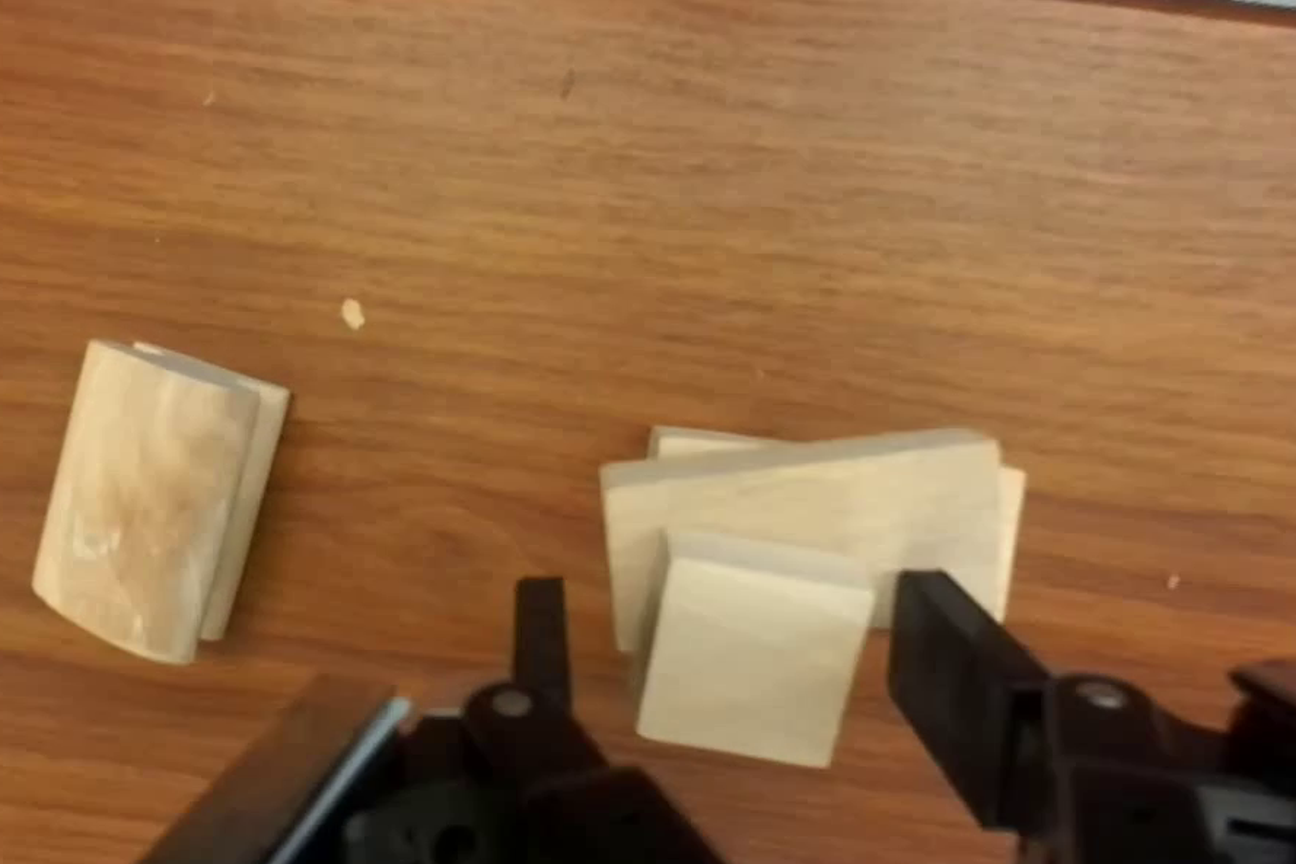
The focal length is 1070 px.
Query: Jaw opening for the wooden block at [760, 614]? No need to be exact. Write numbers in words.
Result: three centimetres
